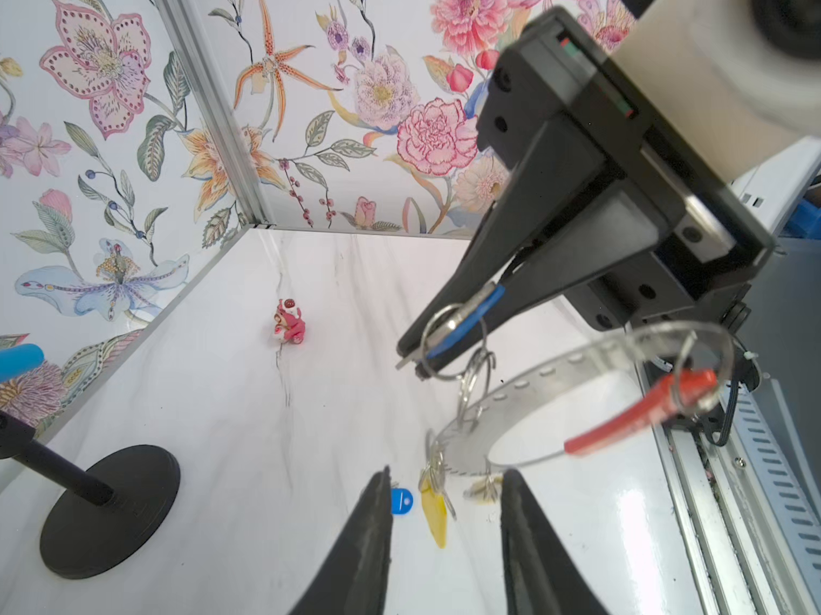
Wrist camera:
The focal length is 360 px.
1. To make the blue-tagged key at <469, 311> as far from the camera as the blue tag at <402, 500>, which way would the blue-tagged key at <469, 311> need to move, toward the camera or away from the camera?
Away from the camera
2. If the gripper closed right now aiming at the blue tag at <402, 500>, on which side of the gripper, from the camera's view, would the blue tag at <402, 500> be left behind, left or right?
Left
3. If you rotated this photo by 180 degrees, would the blue tag at <402, 500> be the higher of the two, compared with the blue-tagged key at <469, 311>?
Yes
